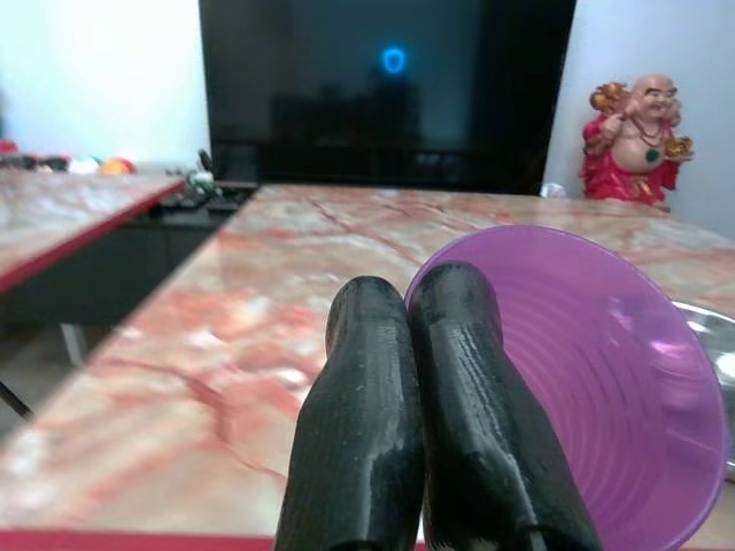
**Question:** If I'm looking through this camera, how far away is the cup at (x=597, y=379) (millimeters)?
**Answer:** 128 mm

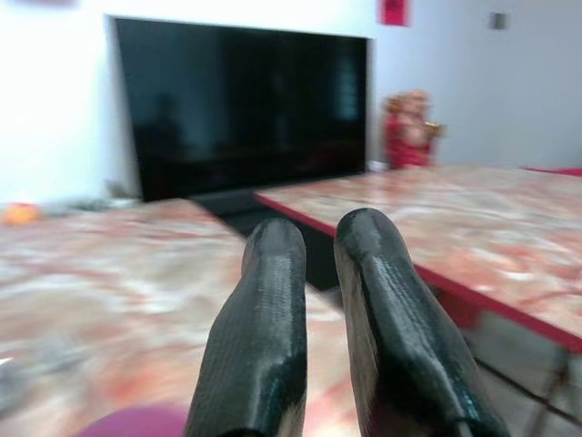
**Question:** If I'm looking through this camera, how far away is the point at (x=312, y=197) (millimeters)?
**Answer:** 952 mm

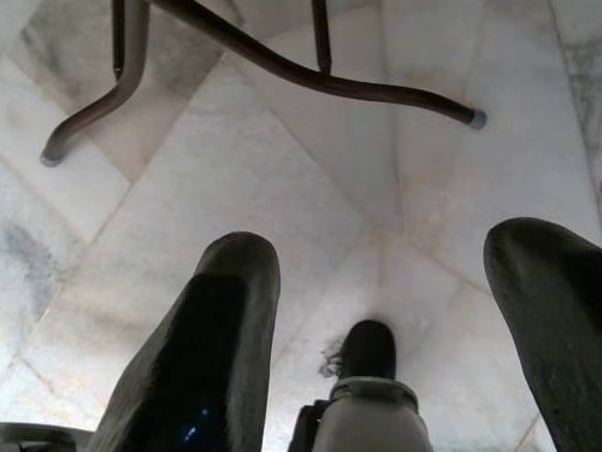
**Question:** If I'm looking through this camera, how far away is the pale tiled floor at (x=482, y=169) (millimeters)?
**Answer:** 647 mm

